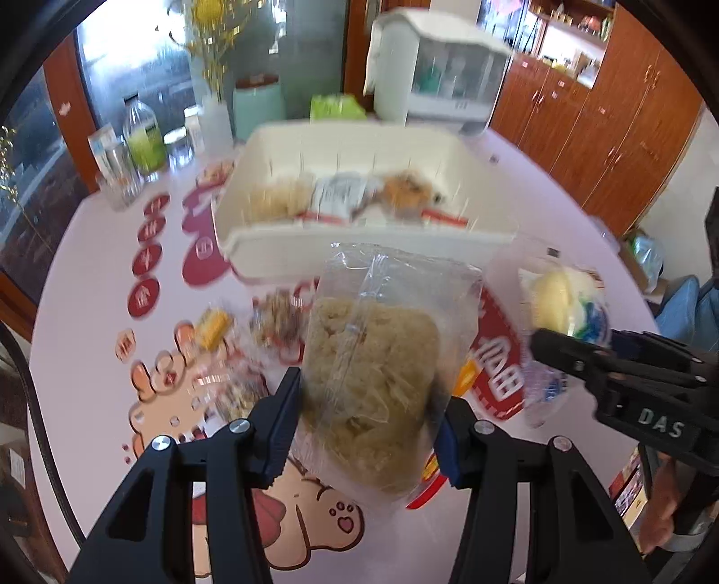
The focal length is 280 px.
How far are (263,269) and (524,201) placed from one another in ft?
1.600

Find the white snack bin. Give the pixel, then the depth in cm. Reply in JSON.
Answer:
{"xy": [292, 253], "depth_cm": 26.0}

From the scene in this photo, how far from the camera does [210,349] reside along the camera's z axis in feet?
0.814

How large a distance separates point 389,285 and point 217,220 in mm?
223

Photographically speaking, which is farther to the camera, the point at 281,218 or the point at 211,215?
the point at 211,215

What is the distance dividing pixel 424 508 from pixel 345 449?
0.603ft

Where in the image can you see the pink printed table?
(90,342)

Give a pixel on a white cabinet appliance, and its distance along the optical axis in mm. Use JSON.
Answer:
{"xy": [432, 81], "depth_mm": 401}

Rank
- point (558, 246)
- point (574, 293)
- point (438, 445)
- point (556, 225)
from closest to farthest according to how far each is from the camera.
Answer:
point (438, 445) → point (574, 293) → point (558, 246) → point (556, 225)

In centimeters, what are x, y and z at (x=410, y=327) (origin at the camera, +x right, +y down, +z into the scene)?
(1.7, 0.8, 9.1)

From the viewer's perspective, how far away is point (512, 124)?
1.576m

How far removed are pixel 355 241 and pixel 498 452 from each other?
8.46 inches

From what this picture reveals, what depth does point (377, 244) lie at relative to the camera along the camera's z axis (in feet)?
0.832

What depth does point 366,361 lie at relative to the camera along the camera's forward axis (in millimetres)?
90

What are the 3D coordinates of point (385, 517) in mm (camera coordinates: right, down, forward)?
(25, 187, 189)

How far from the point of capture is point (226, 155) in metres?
0.449

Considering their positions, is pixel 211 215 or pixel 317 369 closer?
pixel 317 369

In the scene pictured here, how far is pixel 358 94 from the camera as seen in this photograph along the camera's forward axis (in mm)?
530

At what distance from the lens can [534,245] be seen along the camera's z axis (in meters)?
0.379

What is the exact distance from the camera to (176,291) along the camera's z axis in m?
0.287
